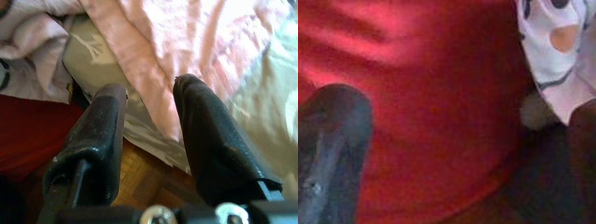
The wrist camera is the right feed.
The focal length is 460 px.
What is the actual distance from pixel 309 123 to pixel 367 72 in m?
0.271

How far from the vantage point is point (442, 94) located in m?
0.428

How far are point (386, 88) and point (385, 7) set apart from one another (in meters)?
0.091

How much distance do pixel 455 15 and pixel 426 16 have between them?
29 millimetres

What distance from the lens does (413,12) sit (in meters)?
0.322

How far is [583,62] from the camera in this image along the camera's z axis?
403 millimetres

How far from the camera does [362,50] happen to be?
12.67 inches

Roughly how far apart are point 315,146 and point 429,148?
419mm

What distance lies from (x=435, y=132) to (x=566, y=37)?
0.169 metres

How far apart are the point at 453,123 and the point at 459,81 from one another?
0.066 metres

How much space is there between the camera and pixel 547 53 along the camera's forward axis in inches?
15.04

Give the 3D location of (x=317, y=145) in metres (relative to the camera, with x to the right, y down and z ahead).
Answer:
(-0.021, 0.005, 0.072)

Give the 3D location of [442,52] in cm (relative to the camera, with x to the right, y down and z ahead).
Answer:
(-0.5, -5.1, 38.0)

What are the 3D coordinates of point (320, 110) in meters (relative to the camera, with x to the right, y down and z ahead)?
(-0.024, 0.000, 0.084)

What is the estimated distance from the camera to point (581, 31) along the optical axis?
0.378 meters

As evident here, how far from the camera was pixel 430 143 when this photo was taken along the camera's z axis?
485mm

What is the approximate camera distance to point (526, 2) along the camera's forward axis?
0.357 meters

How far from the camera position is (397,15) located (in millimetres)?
313
